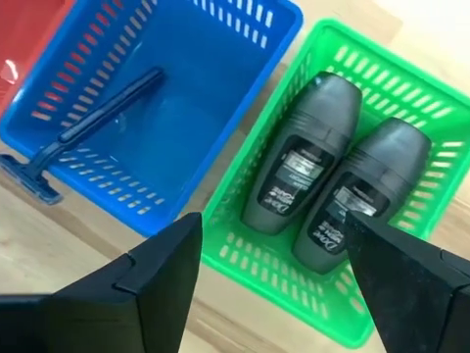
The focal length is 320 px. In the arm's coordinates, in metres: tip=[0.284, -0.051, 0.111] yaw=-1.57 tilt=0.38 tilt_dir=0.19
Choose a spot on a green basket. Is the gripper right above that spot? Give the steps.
Green basket: pixel (447, 127)
Spot straight below the gripper: (279, 208)
Offset right in the image ≈ 0.103 m
Offset up in the image ≈ 0.050 m
Image right, in the arm's axes = (cos(yaw), sin(yaw)) = (cos(-1.57), sin(-1.57)) = (0.001, -1.000)
Image up, in the arm's axes = (-sin(yaw), cos(yaw)) = (1.000, 0.001)
Move = offset right × image right + offset up × image up = 0.103 × (0.001, -1.000) + 0.050 × (1.000, 0.001) = (0.050, -0.103) m
New position = tip + move = (0.284, -0.051) + (0.050, -0.103) = (0.334, -0.154) m
Distance to move = √(0.050² + (-0.103)²) = 0.114 m
Lined up (within 0.02 m)? 0.114 ≥ 0.02, so no
